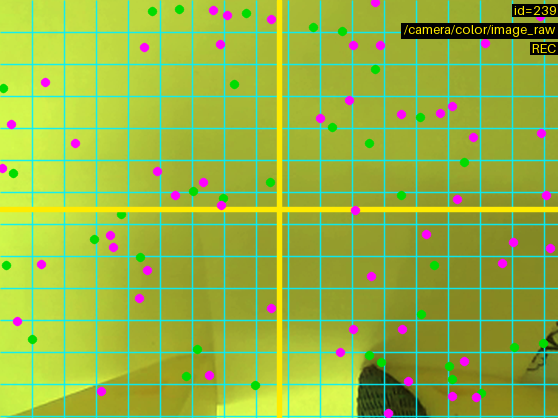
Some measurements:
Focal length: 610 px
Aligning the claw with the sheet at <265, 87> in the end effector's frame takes 0.6 cm to the left and 4.7 cm up.
